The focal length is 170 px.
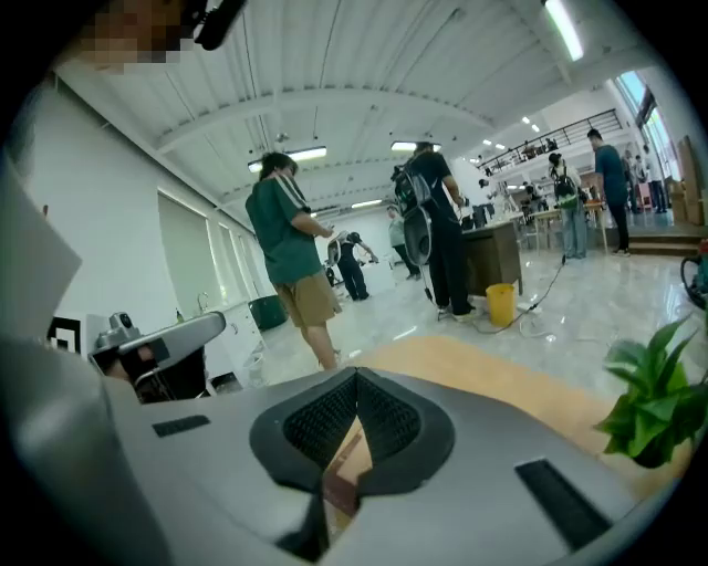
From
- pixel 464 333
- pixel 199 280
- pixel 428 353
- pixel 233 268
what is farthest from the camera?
pixel 233 268

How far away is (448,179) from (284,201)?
45.66 inches

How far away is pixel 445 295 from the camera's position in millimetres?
1521

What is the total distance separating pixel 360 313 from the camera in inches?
96.06

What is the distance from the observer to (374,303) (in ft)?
8.79

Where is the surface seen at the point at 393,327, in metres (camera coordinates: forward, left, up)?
(1.699, -0.400, -0.483)

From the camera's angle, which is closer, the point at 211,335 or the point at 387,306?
the point at 211,335

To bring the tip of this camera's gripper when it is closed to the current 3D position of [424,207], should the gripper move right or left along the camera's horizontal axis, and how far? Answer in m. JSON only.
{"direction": "right", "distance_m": 0.531}

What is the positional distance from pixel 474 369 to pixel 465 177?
5173 millimetres

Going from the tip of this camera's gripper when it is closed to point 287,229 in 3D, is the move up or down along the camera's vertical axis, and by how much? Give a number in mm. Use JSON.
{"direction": "up", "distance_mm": 345}

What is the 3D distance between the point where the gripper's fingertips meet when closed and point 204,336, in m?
0.13

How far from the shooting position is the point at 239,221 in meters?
3.71

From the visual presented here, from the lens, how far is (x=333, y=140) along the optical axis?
7.486ft

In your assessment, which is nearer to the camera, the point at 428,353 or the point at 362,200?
the point at 428,353

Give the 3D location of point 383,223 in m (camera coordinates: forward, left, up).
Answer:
(5.460, -0.955, 1.974)

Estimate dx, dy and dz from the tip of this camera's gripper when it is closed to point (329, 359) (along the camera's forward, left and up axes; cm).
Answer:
(83.4, 14.9, -41.4)

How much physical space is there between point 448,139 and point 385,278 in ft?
11.06

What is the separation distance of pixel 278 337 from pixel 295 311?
5.826 feet

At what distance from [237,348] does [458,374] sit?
188.2 centimetres

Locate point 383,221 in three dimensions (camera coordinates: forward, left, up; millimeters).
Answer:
(5456, -957, 2053)

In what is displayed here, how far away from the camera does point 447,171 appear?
1.04 m

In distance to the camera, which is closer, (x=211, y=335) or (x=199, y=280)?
(x=211, y=335)

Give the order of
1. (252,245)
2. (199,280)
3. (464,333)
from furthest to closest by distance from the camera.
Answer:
(252,245) > (199,280) > (464,333)

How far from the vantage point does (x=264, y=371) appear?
4.404ft

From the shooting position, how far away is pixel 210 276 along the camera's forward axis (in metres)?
2.32

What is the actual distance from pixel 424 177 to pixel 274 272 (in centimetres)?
125.7

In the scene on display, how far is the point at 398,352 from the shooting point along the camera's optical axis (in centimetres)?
54.3
